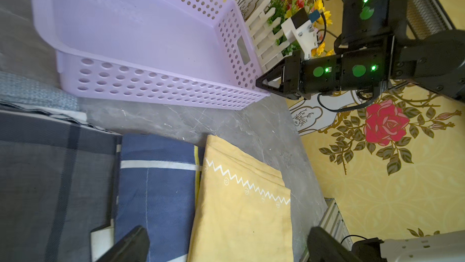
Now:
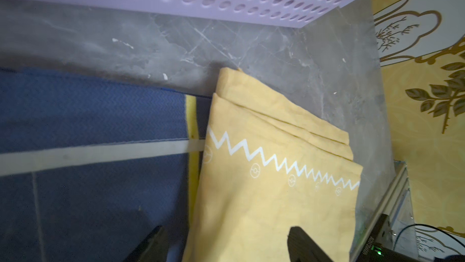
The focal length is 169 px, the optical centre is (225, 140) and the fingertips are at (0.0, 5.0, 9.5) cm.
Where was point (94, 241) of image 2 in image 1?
[161, 201]
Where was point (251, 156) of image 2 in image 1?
[224, 173]
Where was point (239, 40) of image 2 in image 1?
[214, 123]
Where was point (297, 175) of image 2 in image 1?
[249, 188]
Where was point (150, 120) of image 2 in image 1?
[182, 154]
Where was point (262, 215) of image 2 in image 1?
[232, 207]
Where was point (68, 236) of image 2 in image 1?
[154, 196]
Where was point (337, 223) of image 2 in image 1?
[281, 227]
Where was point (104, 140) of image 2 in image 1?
[167, 159]
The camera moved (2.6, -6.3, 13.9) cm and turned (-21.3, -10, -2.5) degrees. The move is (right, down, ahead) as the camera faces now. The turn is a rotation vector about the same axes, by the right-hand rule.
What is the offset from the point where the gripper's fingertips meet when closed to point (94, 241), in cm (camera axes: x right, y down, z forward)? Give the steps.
Match in image 1: (161, 201)
Lens distortion: small
Without the rotation = (161, 201) rotated by (21.3, 10, 2.5) degrees = (195, 132)
Parallax in y = 132 - 241 = -109 px
Pixels from centre = 132 - 140 = -8 px
Depth = (focal length * move down - pixels from centre * move ahead) / parallax = (169 * (-6.3) - (-8) * 13.9) / (-109) = (-1064.7 - (-111.2)) / (-109) = -953.5 / (-109) = 8.7 cm
Right of the camera: about -6.8 cm
Down from the camera: about 4.9 cm
From the fingertips = (right, down, depth) - fingertips = (-6.8, 4.9, 8.7) - (0.0, 5.0, 9.5) = (-6.8, -0.1, -0.8) cm
Would closing now pinch that exact spot? no
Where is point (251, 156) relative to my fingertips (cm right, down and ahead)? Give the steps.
Match in image 1: (224, 173)
Lens distortion: small
Without the rotation = (224, 173) rotated by (21.3, 10, 2.5) degrees = (254, 110)
Parallax in y = 110 - 156 = -46 px
Pixels from centre = 110 - 140 = -30 px
Depth = (focal length * move down - pixels from centre * move ahead) / parallax = (169 * (-6.3) - (-30) * 13.9) / (-46) = (-1064.7 - (-417)) / (-46) = -647.7 / (-46) = 14.1 cm
Right of the camera = (x - centre x) * depth / focal length = (251 - 225) * 14.1 / 169 = 2.2 cm
Down from the camera = (y - centre y) * depth / focal length = (156 - 140) * 14.1 / 169 = 1.3 cm
From the fingertips = (right, down, depth) - fingertips = (2.2, 1.3, 14.1) - (0.0, 5.0, 9.5) = (2.2, -3.7, 4.6) cm
Would closing now pinch that exact spot? no
